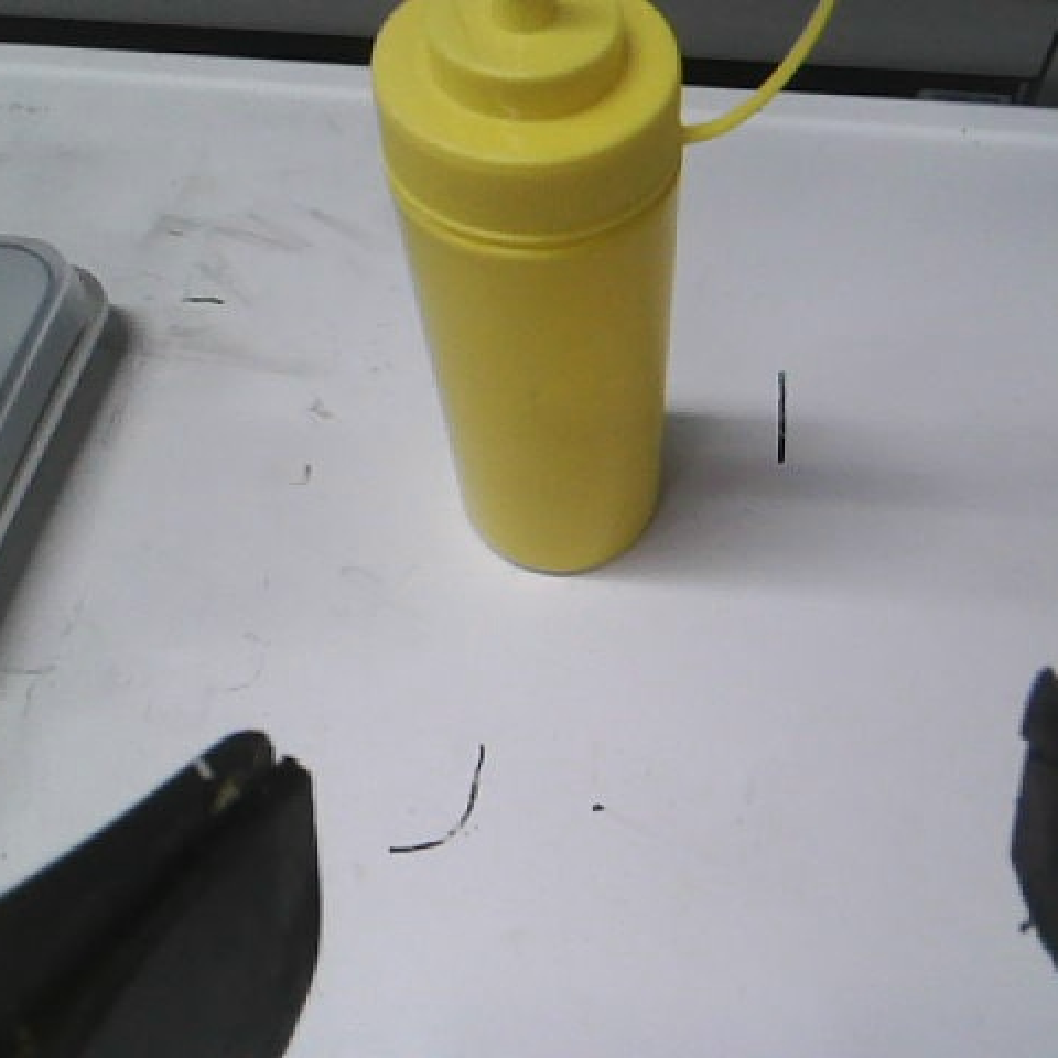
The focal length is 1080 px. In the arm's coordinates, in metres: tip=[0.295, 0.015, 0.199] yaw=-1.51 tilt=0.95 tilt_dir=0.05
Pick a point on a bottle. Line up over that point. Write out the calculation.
Bottle: pixel (536, 133)
Going straight down, the gripper lands at: (662, 1047)
Offset right in the image ≈ -0.020 m
Offset up in the image ≈ 0.128 m
Image right, in the arm's axes = (cos(yaw), sin(yaw)) = (cos(-1.51), sin(-1.51)) = (0.061, -0.998)
Image up, in the arm's axes = (-sin(yaw), cos(yaw)) = (0.998, 0.061)
Move = offset right · image right + offset up · image up = -0.020 · (0.061, -0.998) + 0.128 · (0.998, 0.061) = (0.127, 0.028) m
Goal = tip + move = (0.295, 0.015) + (0.127, 0.028) = (0.422, 0.043) m
Length of the move = √(0.127² + 0.028²) = 0.130 m
Lined up to begin with (within 0.02 m)? 0.130 ≥ 0.02, so no
